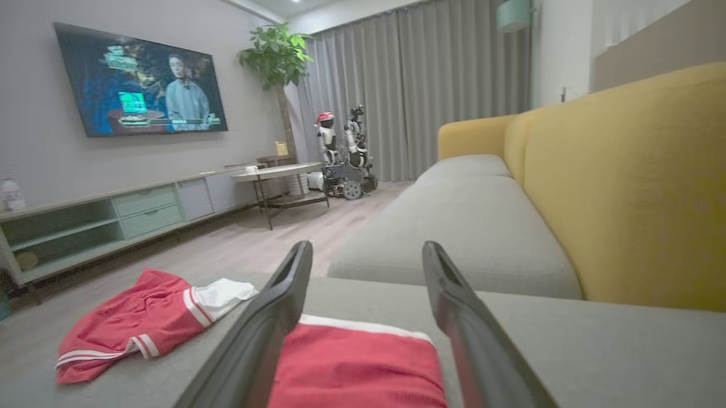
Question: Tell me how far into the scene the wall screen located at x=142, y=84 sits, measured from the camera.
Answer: 208.6 cm.

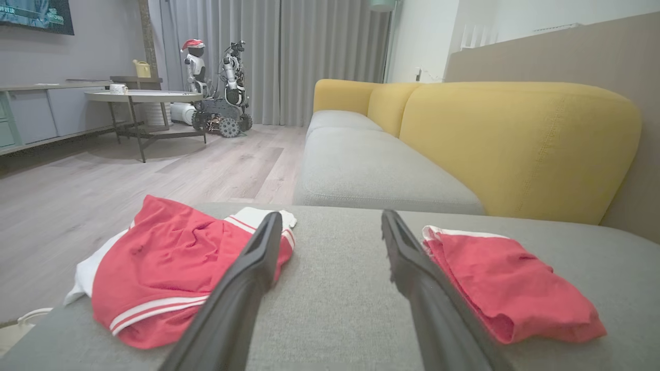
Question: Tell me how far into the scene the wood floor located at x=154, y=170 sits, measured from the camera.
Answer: 164.9 cm.

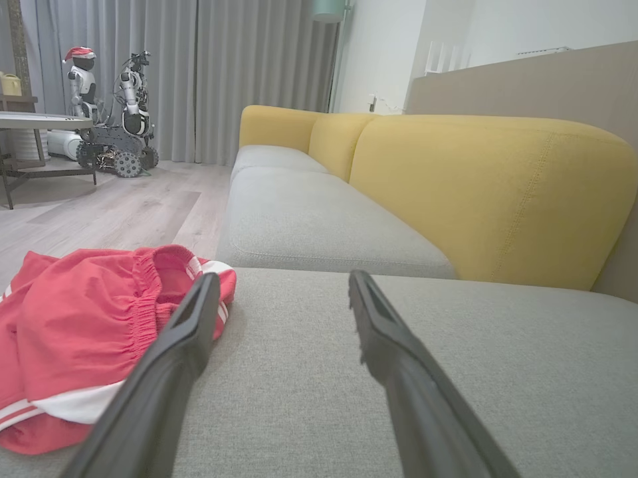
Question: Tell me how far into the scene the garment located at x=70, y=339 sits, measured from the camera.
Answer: 21.1 cm.

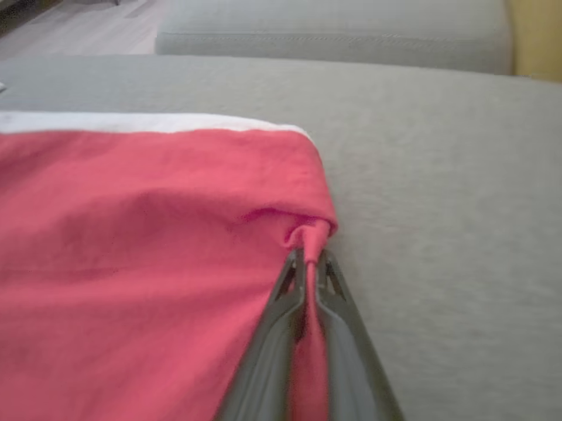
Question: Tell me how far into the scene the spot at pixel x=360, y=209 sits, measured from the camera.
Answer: 15.9 cm.

